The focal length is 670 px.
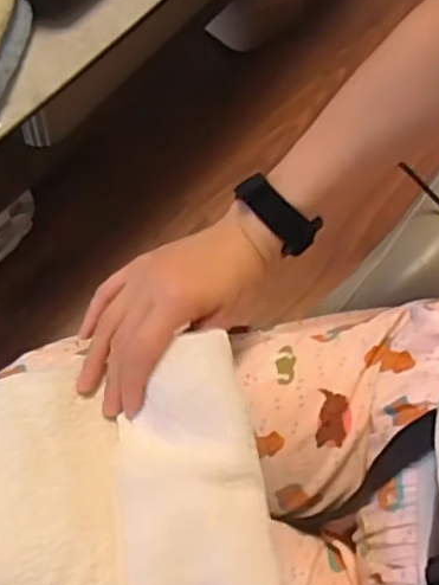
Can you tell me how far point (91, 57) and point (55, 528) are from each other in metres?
0.502

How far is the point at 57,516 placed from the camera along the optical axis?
0.401m

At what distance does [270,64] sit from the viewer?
123.2 cm

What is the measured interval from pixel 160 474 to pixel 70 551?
7.0 centimetres

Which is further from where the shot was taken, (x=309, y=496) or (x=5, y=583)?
(x=309, y=496)

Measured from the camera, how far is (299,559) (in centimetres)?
44.9

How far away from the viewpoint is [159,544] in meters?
0.380

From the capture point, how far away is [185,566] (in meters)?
0.376

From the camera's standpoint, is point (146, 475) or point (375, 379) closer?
point (146, 475)

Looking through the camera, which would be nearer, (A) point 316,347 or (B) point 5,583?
(B) point 5,583

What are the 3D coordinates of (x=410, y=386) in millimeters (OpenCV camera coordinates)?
(119, 59, 443)

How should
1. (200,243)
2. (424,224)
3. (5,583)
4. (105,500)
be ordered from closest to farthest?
(5,583) < (105,500) < (200,243) < (424,224)

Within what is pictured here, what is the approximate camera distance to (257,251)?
0.450 m

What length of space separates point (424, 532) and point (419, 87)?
254 millimetres

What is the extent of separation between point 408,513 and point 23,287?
743 mm

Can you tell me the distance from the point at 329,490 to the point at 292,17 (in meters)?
0.959

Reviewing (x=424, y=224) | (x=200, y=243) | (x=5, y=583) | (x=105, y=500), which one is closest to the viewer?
(x=5, y=583)

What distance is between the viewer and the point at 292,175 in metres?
0.438

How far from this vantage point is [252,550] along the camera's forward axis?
0.379 meters

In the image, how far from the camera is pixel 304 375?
480 mm

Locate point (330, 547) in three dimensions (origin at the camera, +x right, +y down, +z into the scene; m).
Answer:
(0.073, 0.171, 0.468)

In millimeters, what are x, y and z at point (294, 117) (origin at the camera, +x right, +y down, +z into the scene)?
(127, -305, 1167)

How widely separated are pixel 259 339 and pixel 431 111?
0.195 meters
